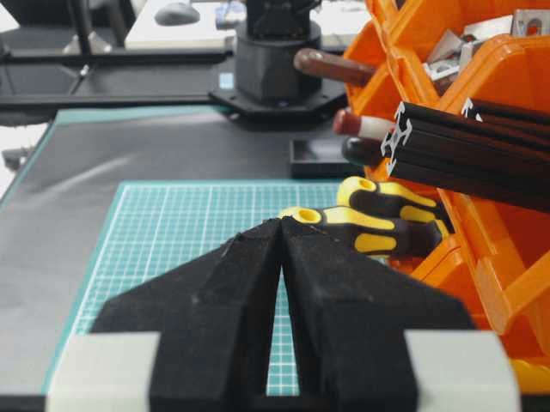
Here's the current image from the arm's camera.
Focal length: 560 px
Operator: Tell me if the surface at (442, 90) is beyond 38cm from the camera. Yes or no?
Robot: no
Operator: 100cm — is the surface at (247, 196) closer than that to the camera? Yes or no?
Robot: yes
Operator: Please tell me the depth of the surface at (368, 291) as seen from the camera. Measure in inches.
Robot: 3.7in
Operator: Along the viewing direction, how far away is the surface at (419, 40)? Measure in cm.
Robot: 31.3cm
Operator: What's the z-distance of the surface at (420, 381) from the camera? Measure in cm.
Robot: 7.7cm
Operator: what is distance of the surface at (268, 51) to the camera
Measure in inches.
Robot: 27.8in
